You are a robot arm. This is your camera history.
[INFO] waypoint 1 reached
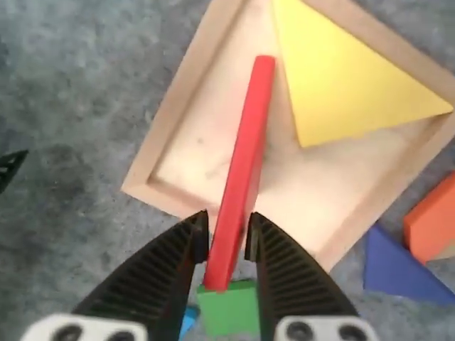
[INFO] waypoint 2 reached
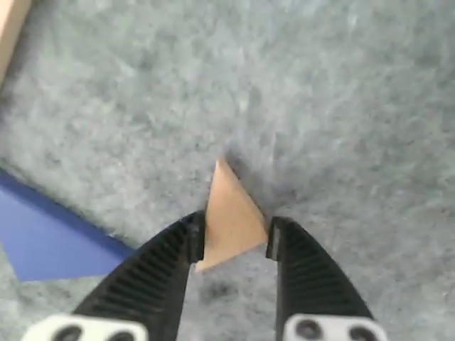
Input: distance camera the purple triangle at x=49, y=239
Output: ~12.5 centimetres
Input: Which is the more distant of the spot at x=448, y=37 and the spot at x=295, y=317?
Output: the spot at x=448, y=37
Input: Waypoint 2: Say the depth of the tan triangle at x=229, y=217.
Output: ~12.5 centimetres
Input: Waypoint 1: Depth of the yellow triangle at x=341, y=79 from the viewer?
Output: ~14.2 centimetres
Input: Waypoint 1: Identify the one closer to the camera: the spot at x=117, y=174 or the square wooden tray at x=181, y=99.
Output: the square wooden tray at x=181, y=99
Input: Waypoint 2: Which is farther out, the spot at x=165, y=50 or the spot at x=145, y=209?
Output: the spot at x=145, y=209
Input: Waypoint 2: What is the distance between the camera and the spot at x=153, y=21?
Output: ~10.0 centimetres
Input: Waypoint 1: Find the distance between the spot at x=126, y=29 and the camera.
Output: ~14.5 centimetres
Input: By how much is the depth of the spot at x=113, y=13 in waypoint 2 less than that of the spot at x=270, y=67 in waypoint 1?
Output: 4.2 centimetres
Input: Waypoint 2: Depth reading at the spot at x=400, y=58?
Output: ~11.0 centimetres
